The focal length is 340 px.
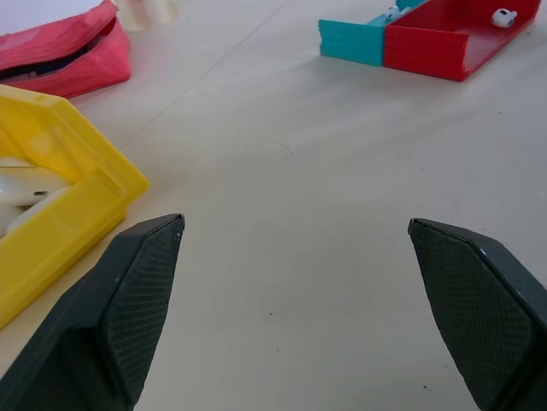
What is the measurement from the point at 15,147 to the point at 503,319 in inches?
13.28

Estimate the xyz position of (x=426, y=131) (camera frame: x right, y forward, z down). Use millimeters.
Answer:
(116, 254, -57)

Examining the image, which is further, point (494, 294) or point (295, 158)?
point (295, 158)

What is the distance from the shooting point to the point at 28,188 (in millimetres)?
235

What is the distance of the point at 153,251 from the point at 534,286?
0.254 feet

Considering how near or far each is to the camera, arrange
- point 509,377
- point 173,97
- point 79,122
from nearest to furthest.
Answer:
point 509,377 → point 79,122 → point 173,97

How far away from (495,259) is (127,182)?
21.5cm

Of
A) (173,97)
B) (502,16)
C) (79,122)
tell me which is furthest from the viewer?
(173,97)

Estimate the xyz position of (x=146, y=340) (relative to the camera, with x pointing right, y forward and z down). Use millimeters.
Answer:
(-27, 71, 28)

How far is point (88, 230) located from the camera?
0.209 m

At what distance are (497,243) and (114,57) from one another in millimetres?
485

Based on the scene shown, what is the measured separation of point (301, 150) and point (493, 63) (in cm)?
19.9

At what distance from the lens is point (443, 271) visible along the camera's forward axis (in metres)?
0.083

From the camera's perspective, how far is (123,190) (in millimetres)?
225

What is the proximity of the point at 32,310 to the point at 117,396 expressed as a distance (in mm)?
192

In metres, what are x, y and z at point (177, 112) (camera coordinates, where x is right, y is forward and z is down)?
(-0.110, 0.390, -0.109)

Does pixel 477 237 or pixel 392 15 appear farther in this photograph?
pixel 392 15

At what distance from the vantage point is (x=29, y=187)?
0.773 feet

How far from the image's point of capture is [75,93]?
0.438 meters

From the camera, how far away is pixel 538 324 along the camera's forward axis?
0.056 meters

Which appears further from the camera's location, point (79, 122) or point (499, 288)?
point (79, 122)

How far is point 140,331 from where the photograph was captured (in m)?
0.068

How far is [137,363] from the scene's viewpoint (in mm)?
67
